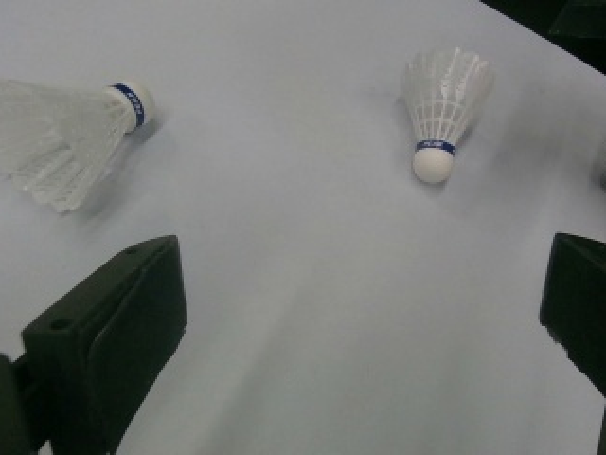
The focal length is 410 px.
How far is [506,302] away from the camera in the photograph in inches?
9.51

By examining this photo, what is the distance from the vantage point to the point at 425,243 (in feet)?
0.82

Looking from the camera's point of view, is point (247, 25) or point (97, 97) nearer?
point (97, 97)

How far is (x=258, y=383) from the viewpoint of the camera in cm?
19.3

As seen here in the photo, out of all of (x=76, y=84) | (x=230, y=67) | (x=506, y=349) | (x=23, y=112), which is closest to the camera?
(x=23, y=112)

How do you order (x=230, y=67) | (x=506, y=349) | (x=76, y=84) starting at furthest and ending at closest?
(x=230, y=67) > (x=76, y=84) > (x=506, y=349)

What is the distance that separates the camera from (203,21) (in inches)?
12.02

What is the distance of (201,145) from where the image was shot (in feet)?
0.83

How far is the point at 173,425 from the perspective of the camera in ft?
0.58

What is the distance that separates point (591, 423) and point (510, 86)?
26.3 centimetres

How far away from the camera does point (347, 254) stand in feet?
0.77

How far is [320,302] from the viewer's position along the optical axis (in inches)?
8.60

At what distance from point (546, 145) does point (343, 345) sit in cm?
24.1

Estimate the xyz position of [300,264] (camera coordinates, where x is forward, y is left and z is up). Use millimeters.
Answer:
(227, 1, -20)

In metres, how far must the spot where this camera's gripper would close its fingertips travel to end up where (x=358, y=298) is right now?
0.12

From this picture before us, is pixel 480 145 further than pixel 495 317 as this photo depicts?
Yes

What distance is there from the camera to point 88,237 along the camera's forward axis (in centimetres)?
21.0

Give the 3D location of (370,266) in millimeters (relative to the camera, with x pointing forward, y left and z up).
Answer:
(235, -39, -22)

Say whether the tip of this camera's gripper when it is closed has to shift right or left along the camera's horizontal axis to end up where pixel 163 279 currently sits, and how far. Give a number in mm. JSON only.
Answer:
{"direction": "left", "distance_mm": 42}

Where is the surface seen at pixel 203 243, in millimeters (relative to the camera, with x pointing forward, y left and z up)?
(221, 53, -9)

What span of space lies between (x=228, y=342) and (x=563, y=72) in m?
0.39

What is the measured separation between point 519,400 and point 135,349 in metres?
0.22

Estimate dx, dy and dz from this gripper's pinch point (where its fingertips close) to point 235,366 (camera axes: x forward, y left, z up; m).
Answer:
(0.082, 0.047, -0.058)

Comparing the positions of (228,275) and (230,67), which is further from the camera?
(230,67)

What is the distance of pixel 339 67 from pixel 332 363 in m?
0.22

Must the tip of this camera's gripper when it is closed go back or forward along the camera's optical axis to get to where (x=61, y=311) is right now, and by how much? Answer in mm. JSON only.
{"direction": "back", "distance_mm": 51}

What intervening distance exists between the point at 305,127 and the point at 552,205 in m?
0.19
